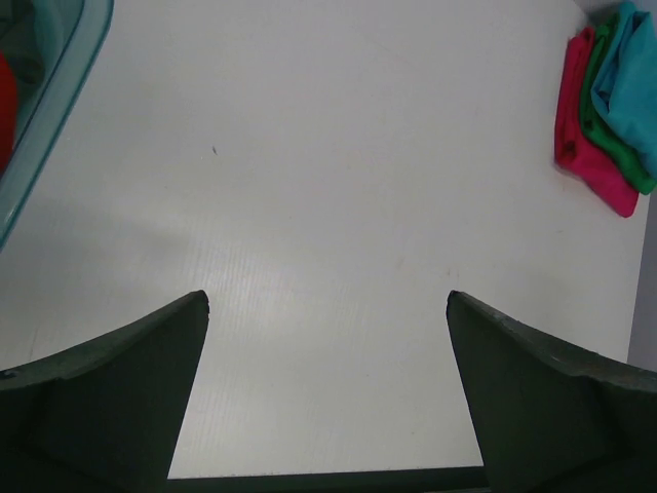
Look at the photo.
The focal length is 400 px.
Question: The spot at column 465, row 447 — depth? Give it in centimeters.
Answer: 50.9 centimeters

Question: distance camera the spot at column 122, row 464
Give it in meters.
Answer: 0.088 meters

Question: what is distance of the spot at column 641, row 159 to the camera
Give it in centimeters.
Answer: 61.0 centimeters

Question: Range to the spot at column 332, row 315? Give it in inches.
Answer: 15.7 inches

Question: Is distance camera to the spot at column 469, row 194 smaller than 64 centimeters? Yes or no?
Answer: yes

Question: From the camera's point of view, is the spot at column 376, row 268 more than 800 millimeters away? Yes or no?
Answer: no

